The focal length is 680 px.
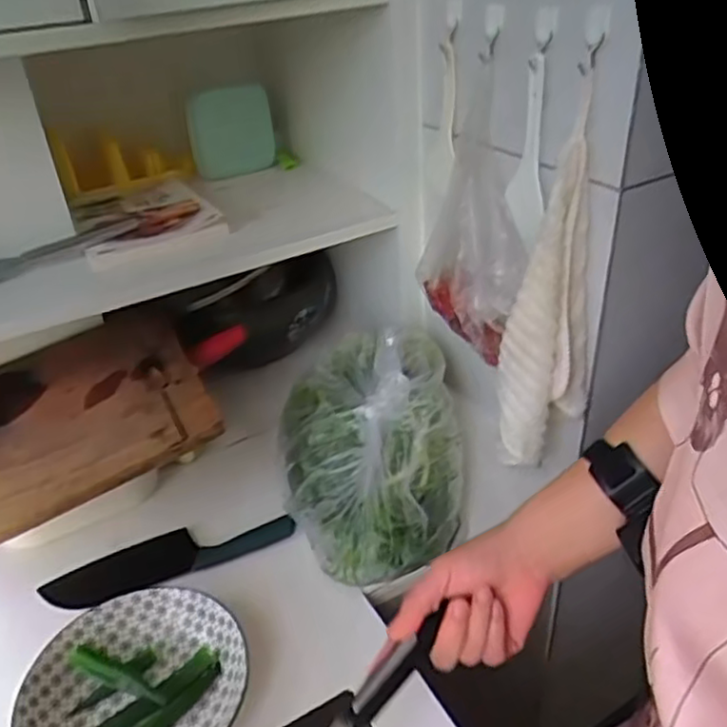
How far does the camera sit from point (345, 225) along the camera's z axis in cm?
90.5

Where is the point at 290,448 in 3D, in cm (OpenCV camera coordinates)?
(-9.1, 10.6, 84.4)

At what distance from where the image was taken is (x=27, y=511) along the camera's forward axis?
2.236 feet

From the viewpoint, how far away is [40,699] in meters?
0.61

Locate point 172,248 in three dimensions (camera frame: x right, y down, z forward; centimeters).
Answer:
(-24.0, -14.4, 85.2)

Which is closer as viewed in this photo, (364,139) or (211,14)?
(211,14)

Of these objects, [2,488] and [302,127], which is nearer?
[2,488]

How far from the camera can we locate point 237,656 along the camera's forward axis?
0.63 metres

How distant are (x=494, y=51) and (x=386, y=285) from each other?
1.641 ft

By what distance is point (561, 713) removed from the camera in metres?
1.31

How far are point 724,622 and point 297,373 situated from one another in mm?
935

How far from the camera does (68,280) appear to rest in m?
0.79

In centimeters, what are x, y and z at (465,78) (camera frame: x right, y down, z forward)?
(11.2, -31.2, 74.3)

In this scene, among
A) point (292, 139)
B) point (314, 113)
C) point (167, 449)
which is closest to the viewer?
point (167, 449)

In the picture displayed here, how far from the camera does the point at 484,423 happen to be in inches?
37.14

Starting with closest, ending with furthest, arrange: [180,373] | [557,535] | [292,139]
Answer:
[557,535] < [180,373] < [292,139]

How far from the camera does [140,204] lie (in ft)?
3.18

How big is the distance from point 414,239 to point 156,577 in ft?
1.87

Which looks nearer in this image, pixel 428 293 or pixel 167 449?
pixel 167 449

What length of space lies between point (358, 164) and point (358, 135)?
0.125 feet

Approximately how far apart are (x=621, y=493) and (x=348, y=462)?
1.168 feet

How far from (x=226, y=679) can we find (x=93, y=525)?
0.31m

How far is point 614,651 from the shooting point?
4.417 feet
